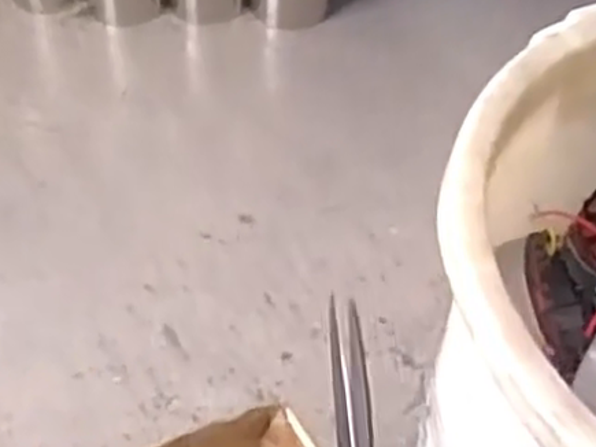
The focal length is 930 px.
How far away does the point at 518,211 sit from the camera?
2.203ft

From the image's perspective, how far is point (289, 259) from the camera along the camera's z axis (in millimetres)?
1091

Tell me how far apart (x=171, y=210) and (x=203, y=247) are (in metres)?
0.07

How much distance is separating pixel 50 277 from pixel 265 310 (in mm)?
252

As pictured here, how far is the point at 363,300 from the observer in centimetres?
104.9

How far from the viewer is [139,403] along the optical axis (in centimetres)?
94.7

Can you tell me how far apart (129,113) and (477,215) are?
93.3cm

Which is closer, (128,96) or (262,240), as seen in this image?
(262,240)

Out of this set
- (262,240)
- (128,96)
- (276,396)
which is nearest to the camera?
(276,396)

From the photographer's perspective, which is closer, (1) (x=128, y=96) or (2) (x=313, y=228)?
(2) (x=313, y=228)

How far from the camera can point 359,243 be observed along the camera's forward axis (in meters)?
1.09

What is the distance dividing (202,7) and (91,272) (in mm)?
506

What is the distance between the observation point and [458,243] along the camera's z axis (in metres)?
0.51

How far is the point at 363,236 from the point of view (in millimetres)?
1100

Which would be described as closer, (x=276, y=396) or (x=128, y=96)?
(x=276, y=396)

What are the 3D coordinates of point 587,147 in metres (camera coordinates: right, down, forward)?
(0.202, -0.052, 0.691)

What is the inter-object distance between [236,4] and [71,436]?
2.375ft

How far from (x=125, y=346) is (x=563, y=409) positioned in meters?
0.65

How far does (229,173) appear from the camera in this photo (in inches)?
47.43

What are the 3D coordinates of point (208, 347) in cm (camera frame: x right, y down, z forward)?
(-9.7, 13.5, 100.2)

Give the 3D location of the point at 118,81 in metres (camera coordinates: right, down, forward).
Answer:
(-0.264, -0.207, 1.374)

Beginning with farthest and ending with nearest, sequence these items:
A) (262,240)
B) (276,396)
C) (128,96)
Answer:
(128,96) > (262,240) > (276,396)

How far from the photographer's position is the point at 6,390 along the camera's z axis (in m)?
0.95
